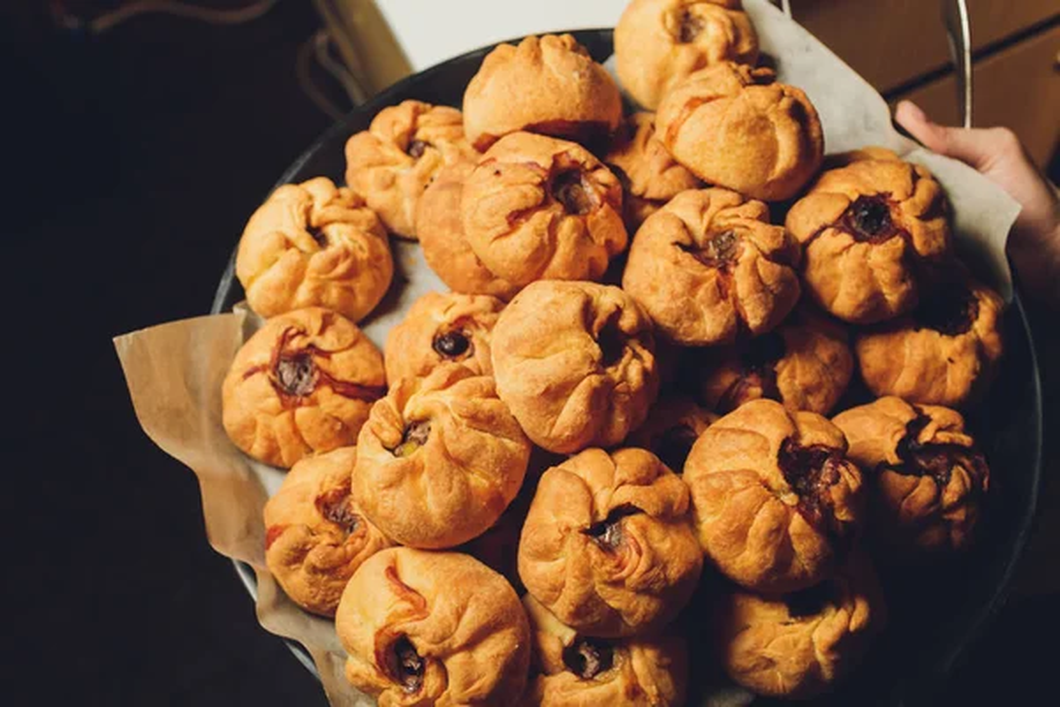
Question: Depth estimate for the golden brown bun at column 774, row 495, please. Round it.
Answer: The camera is 67 cm from the golden brown bun at column 774, row 495.

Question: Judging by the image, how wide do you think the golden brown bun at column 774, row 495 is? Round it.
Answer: Somewhere near 9 cm.

